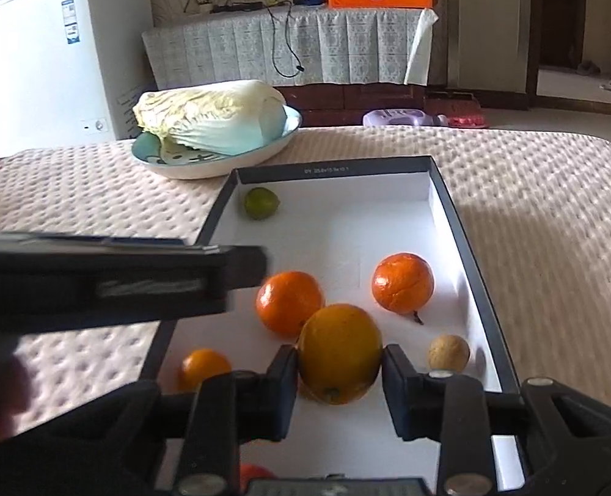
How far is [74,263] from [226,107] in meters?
0.391

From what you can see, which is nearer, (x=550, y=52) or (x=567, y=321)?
(x=567, y=321)

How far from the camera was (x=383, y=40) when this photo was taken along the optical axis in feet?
5.221

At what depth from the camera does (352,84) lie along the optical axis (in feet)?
5.695

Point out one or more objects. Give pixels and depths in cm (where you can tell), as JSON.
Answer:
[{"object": "yellow-orange fruit", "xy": [340, 353], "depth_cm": 13.3}, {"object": "small tan fruit", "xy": [449, 353], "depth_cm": 22.4}, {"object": "small orange fruit", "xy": [206, 368]}]

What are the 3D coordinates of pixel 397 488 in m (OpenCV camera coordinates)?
(0.012, 0.033, 0.055)

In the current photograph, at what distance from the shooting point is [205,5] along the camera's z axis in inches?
79.58

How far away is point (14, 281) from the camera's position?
3.74 inches

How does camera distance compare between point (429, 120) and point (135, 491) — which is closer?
point (135, 491)

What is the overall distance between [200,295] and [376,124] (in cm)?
160.7

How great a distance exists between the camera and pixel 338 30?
5.261ft

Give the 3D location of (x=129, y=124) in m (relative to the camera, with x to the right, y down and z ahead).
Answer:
(-0.808, -0.560, 1.914)

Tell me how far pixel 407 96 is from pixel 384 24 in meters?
0.313

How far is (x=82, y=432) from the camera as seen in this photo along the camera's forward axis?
71 millimetres

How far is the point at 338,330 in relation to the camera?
0.137 m

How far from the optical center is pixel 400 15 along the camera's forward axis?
1510 millimetres

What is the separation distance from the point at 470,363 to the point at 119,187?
0.425 metres
